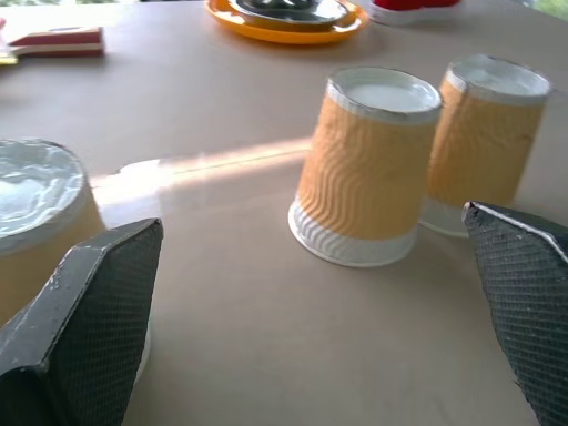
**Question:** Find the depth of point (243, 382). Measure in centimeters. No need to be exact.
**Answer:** About 19 centimeters.

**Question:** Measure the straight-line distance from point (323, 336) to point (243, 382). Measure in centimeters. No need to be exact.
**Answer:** About 5 centimeters.

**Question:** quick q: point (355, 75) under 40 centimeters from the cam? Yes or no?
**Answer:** Yes.

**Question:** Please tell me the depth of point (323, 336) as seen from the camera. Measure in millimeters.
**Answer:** About 214 millimeters.

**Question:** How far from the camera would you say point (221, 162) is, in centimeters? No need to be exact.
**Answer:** About 32 centimeters.

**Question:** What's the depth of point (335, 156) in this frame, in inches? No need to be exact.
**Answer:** About 9 inches.

